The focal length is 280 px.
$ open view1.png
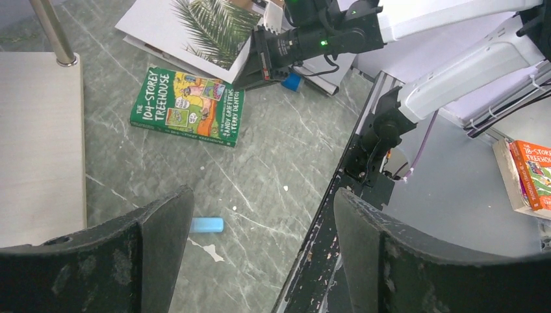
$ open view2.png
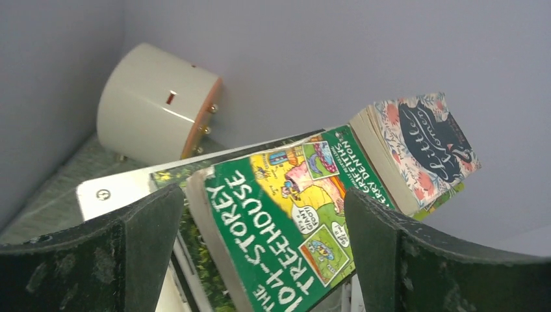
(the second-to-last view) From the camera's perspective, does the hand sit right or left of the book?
right
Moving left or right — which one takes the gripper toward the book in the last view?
right
